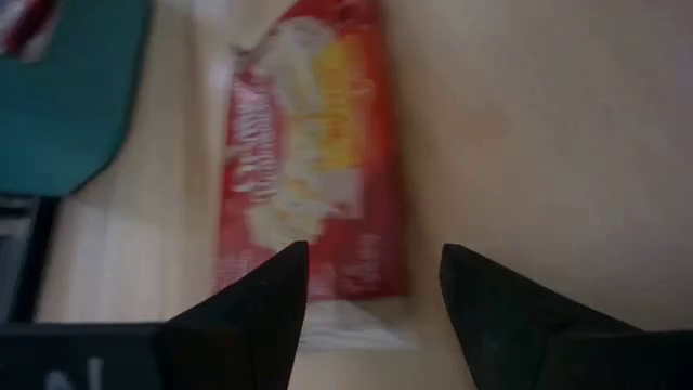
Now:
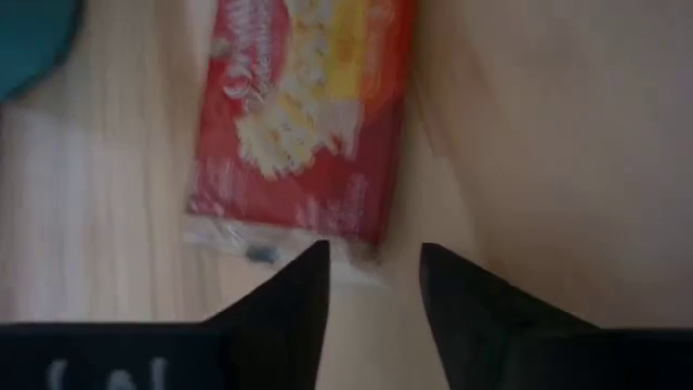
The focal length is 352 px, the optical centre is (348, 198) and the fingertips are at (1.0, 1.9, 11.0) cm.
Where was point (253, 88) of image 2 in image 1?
[261, 180]
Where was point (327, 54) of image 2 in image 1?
[321, 135]
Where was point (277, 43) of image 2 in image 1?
[278, 138]
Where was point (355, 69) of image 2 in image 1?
[348, 142]
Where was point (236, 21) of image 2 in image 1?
[242, 130]
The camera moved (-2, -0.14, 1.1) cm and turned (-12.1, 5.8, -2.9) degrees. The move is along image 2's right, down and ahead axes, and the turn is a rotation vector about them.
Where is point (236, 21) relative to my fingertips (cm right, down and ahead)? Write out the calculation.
Same point in image 1: (242, 130)
Lens distortion: small
Corrected for the turn = (242, 130) rotated by (12.1, -5.8, 2.9) degrees = (199, 37)
Shift in x = 199 - 236 = -37 px
Pixels from centre = 199 - 348 = -149 px
Depth = (focal length · move right - pixels from centre · move ahead) / shift = (352 · (-2) - (-149) · 1.1) / (-37) = (-704 - (-163.9)) / (-37) = -540.1 / (-37) = 14.6 cm
Right of the camera = (x - centre x) · depth / focal length = (236 - 348) · 14.6 / 352 = -4.6 cm
Down from the camera = (y - centre y) · depth / focal length = (21 - 198) · 14.6 / 352 = -7.3 cm
Offset = (right, down, depth) - fingertips = (-4.6, -7.3, 14.6) - (1.0, 1.9, 11.0) = (-5.6, -9.2, 3.6) cm
Would the fingertips close on that exact spot? no
